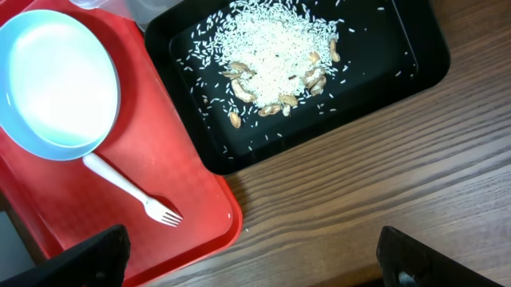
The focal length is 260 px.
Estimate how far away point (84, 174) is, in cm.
35.9
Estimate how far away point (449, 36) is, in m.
0.270
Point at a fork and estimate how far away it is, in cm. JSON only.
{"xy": [158, 212], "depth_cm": 34.7}
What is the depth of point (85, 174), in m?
0.359
